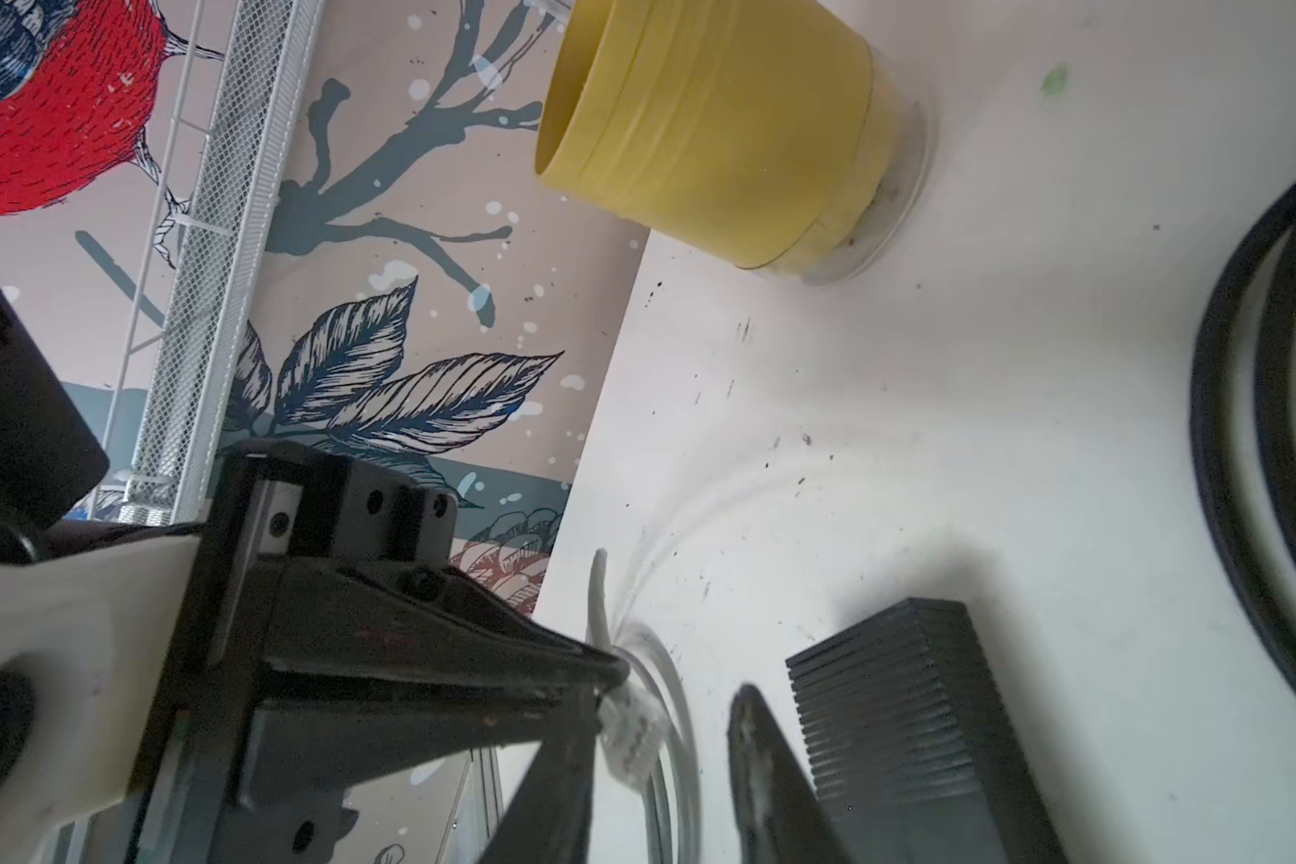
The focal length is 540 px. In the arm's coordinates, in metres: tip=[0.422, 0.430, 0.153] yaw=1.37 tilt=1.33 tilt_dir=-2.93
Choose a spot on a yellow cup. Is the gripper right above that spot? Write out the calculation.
Yellow cup: at (725, 120)
Spot straight below the gripper: (1069, 752)
Error right in the picture: about 0.013 m (measured in the arm's xy plane; from this camera angle, the point appears left of the landing spot)
Error up in the picture: about 0.186 m
Picture right, in the arm's axes = (cos(yaw), sin(yaw)) = (cos(1.37), sin(1.37)) = (0.199, 0.980)
Picture up, in the arm's axes = (-sin(yaw), cos(yaw)) = (-0.980, 0.199)
Move = error right * picture right + error up * picture up = 0.013 * (0.199, 0.980) + 0.186 * (-0.980, 0.199) = (-0.180, 0.050) m
New position = tip + move = (0.422, 0.430) + (-0.180, 0.050) = (0.242, 0.480) m
Distance to move = sqrt((-0.180)^2 + 0.050^2) = 0.187 m
Lined up (within 0.02 m)? 0.187 >= 0.02, so no
